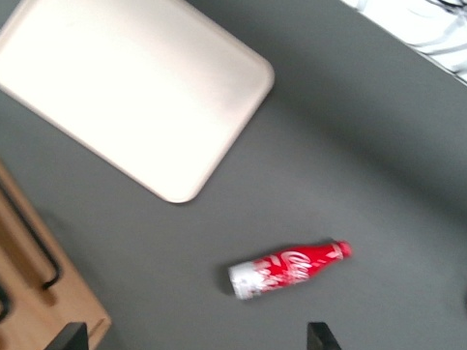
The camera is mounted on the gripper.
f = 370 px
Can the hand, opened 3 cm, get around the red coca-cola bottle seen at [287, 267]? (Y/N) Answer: N.
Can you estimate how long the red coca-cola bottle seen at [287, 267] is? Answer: 19.5 cm.
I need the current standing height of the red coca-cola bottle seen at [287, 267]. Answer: 4.6 cm.
